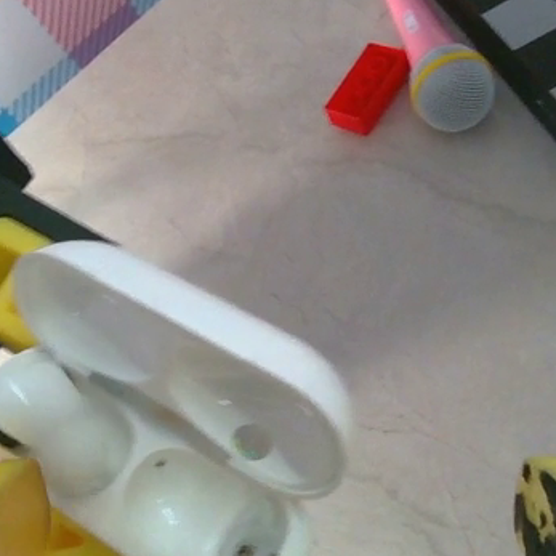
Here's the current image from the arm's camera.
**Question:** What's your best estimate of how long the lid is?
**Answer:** Approximately 2.2 inches

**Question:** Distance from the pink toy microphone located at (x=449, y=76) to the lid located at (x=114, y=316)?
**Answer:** Approximately 13.5 inches

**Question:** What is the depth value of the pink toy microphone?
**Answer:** Approximately 15.3 inches

